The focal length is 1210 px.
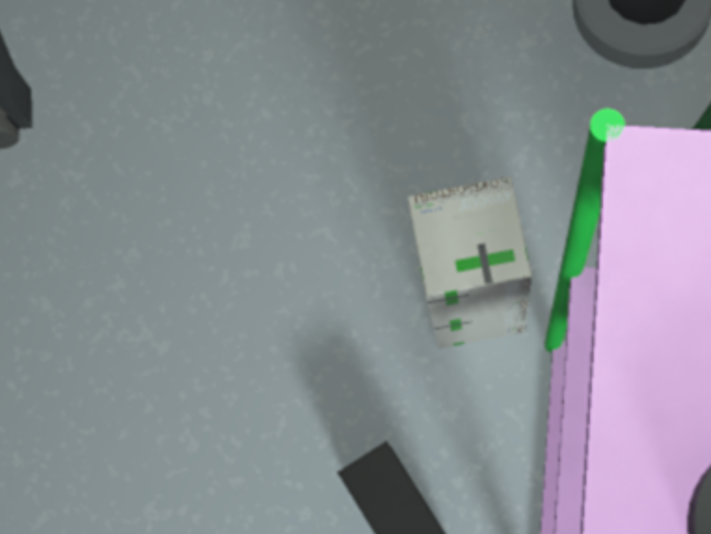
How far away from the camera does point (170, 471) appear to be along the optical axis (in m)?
0.953

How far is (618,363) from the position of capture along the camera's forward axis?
1.533 feet

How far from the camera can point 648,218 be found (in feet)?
1.577

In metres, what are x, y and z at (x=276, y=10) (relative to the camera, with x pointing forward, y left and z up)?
(1.043, 0.066, 0.217)

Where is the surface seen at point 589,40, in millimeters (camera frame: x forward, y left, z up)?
(991, -191, 186)

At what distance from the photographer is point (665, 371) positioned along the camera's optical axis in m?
0.464

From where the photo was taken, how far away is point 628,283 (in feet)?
1.558

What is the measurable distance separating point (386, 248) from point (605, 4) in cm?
26.4

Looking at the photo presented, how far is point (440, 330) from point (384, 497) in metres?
0.129

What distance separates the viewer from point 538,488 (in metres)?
0.917

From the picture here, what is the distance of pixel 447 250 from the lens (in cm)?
78.5

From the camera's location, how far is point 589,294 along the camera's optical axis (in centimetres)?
70.6
